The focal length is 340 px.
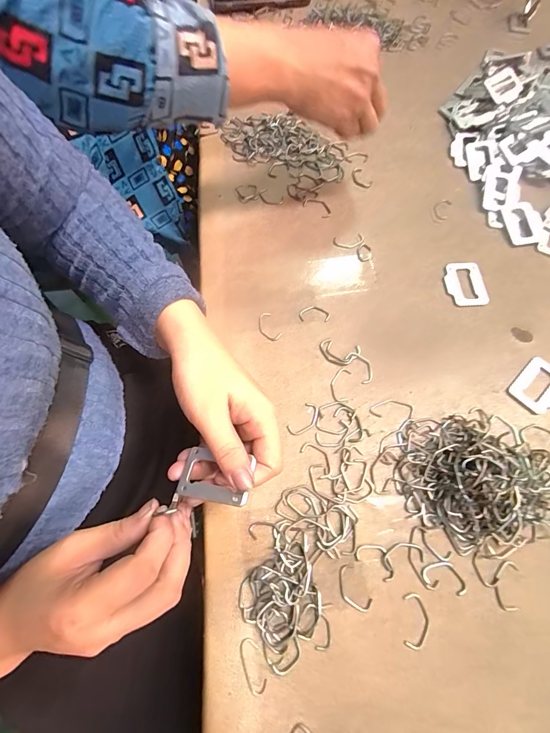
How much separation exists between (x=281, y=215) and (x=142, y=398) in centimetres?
26.1

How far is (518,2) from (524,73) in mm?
252

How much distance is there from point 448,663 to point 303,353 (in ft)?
0.863

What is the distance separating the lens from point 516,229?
0.386 meters

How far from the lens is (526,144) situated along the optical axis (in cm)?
40.3

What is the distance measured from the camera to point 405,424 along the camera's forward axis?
304 millimetres

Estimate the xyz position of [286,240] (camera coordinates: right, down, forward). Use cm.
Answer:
(1.3, -14.3, 38.0)

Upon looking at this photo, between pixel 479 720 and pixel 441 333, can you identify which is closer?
pixel 479 720

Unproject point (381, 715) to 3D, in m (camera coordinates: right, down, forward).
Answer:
(0.074, 0.241, 0.232)

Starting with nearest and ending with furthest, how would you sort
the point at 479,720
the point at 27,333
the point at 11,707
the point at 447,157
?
1. the point at 27,333
2. the point at 479,720
3. the point at 11,707
4. the point at 447,157

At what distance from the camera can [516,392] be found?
314 mm

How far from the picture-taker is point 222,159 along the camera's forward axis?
0.427m

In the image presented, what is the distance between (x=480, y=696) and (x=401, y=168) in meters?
0.524

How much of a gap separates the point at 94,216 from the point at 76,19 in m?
0.119

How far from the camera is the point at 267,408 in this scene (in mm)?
224

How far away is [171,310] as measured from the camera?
0.794ft

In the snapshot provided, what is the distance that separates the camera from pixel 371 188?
1.361 ft

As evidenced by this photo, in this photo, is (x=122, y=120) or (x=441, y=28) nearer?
(x=122, y=120)

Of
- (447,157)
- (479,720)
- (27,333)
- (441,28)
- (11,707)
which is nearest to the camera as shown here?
(27,333)

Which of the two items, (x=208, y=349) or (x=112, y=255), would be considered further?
(x=112, y=255)

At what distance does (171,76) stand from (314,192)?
0.199 meters

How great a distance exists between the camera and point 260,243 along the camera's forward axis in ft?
1.241

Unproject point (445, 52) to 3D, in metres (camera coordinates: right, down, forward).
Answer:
(0.267, -0.490, 0.525)
